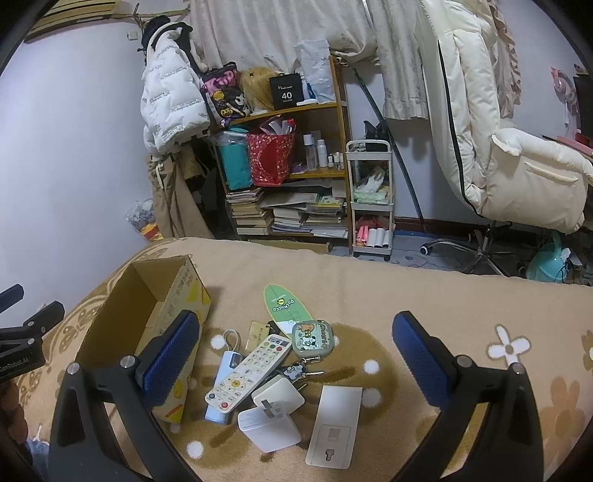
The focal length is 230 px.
1. Which sits closer to the camera, the empty open cardboard box located at (174, 296) or the green oval tag located at (282, 305), in this frame?
(A) the green oval tag (B) the empty open cardboard box
B
2. Which of the pale blue power bank located at (216, 415) and the cluttered wooden shelf located at (296, 168) is at the front, depth-wise?
(A) the cluttered wooden shelf (B) the pale blue power bank
B
3. Give the depth of the white remote located at (249, 372) relative to the camera.
(A) 25.4 cm (B) 15.2 cm
A
